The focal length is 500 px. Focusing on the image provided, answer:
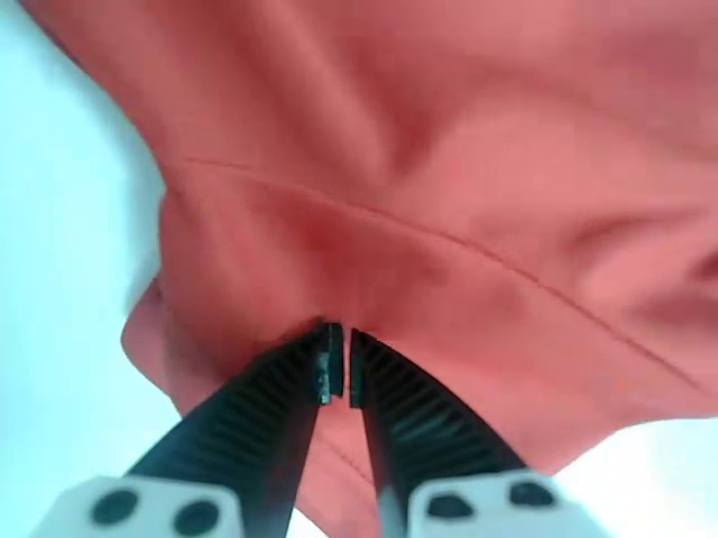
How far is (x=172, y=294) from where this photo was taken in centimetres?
12.3

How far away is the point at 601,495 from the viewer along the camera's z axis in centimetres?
14.8

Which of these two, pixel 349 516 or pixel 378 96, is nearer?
pixel 378 96

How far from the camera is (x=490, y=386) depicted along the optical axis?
0.14 m

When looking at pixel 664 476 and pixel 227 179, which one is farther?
pixel 664 476

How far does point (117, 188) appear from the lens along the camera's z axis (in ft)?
0.39

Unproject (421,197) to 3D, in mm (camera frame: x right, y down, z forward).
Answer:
(12, -17, 122)

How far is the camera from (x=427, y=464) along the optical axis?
0.09 meters

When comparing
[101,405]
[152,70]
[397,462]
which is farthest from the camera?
[101,405]

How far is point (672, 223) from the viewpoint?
12.8cm

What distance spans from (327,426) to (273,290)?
0.04m

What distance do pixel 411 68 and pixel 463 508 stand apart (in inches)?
3.58

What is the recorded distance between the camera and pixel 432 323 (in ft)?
0.43

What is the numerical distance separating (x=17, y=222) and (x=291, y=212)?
0.07 m

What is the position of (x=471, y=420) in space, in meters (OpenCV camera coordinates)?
(0.019, 0.028, 0.094)

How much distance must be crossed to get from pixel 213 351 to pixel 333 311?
1.25 inches

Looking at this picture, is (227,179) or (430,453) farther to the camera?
(227,179)

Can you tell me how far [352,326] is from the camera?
0.13 meters

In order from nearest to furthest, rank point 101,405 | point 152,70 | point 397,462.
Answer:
point 397,462 → point 152,70 → point 101,405

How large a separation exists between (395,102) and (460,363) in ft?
0.23

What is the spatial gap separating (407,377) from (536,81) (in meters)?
0.08

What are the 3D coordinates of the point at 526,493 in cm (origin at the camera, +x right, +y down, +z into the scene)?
(2.4, 3.4, 7.6)

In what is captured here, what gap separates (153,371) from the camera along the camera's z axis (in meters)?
0.13
